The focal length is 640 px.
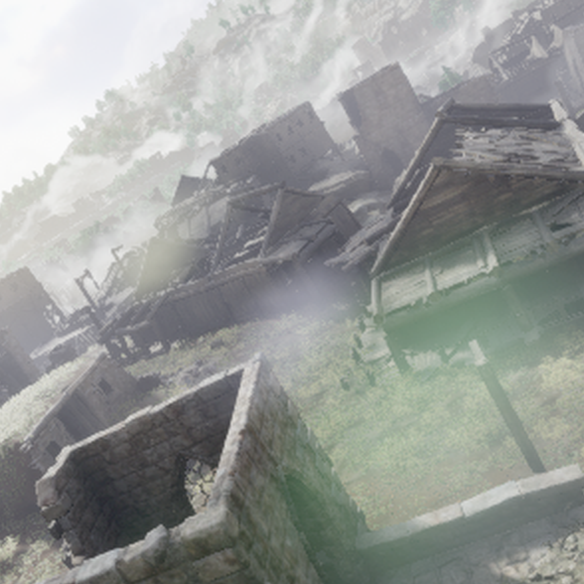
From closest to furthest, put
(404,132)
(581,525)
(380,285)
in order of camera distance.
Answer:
(581,525)
(380,285)
(404,132)

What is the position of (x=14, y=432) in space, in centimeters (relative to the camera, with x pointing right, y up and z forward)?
(-1145, -578, 2503)

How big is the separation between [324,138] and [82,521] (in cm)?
6308

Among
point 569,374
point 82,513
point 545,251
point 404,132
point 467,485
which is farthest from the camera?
point 404,132

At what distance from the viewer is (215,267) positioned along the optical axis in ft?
130

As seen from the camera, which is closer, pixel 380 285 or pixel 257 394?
pixel 257 394

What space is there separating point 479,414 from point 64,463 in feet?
40.0

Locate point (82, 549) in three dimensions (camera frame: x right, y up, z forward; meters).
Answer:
(-4.94, -6.03, 14.45)

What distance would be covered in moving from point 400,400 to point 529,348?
4.79 m

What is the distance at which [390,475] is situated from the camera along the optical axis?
19.0 m

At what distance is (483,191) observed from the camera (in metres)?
24.2

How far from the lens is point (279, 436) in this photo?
524 inches

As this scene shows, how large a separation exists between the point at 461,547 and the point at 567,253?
38.6 ft

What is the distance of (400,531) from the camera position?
47.2 feet

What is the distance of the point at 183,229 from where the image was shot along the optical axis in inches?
2321

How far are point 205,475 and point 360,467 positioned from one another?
20.5ft

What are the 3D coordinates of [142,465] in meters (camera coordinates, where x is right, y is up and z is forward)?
(-3.81, -4.36, 15.62)

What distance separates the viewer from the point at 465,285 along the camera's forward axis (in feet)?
76.9

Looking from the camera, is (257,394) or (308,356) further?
(308,356)

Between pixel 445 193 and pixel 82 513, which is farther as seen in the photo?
pixel 445 193

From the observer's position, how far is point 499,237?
954 inches

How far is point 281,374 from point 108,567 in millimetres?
20083

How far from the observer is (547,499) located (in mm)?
13726
